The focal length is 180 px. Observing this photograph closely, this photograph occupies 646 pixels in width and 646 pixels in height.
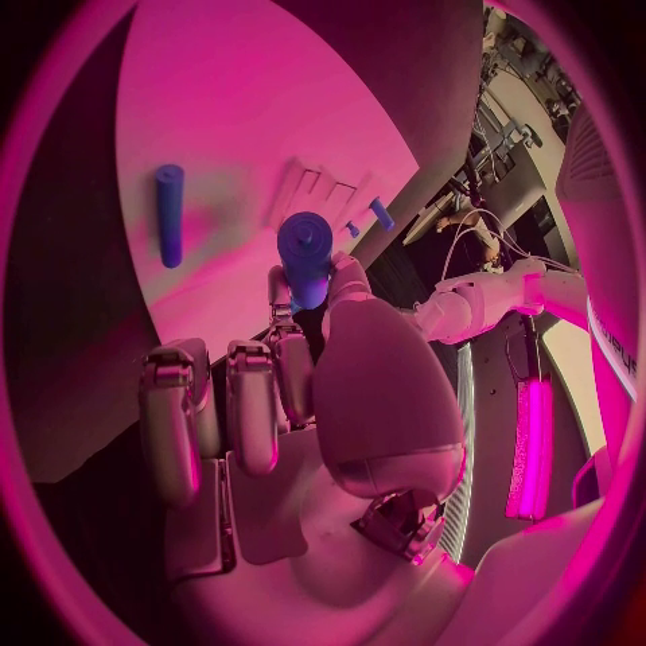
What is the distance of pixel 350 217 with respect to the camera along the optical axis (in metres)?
0.238

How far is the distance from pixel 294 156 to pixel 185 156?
7.5 centimetres

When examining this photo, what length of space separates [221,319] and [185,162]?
0.178 meters

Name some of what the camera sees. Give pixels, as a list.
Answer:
- small blue peg [306,257]

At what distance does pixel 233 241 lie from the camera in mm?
136

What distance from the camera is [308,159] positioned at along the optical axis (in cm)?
12.0

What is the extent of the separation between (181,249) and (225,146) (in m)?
0.054

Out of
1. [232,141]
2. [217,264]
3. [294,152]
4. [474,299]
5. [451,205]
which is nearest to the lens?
[232,141]

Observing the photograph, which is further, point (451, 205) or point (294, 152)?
point (451, 205)

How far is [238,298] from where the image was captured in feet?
0.701

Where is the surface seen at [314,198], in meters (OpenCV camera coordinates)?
(-0.003, -0.084, 0.140)

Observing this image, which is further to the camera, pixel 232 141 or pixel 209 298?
pixel 209 298

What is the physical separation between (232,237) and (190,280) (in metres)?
0.047

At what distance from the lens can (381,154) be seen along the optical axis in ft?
0.542

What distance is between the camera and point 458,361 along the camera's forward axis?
2.587 meters

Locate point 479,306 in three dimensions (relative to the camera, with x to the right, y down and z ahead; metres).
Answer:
(0.347, -0.028, 0.297)

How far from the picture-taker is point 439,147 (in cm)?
23.7

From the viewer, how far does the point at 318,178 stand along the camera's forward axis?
12.5 cm
